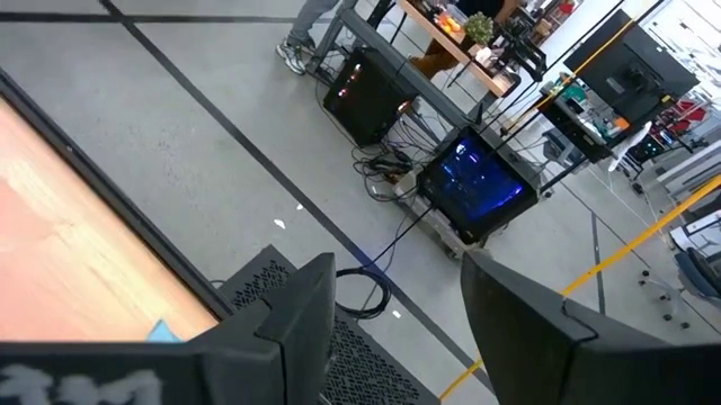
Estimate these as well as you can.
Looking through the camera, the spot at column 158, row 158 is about 163.0 centimetres away.
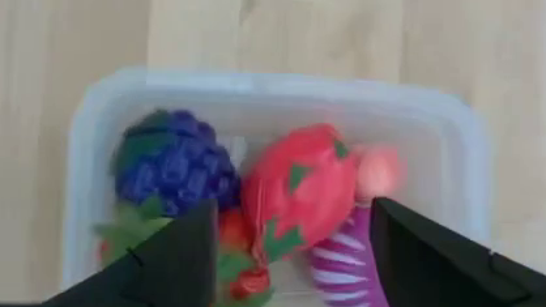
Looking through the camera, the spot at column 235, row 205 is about 18.3 centimetres away.
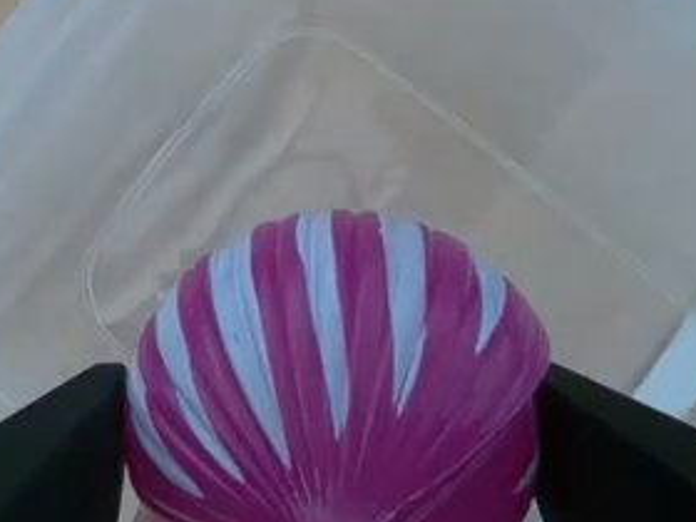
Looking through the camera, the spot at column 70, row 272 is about 16.0 centimetres away.
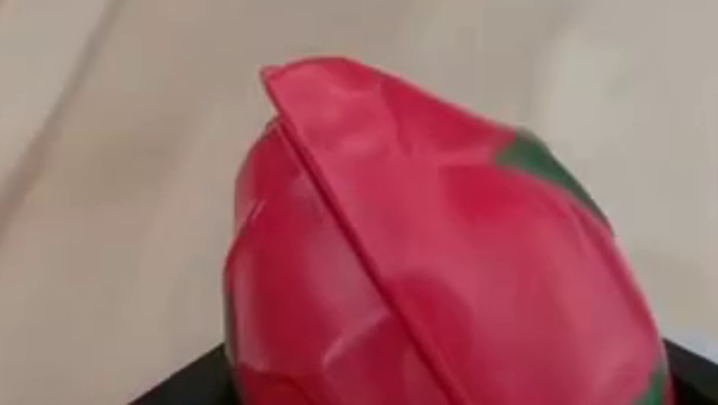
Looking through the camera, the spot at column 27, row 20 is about 32.4 centimetres away.
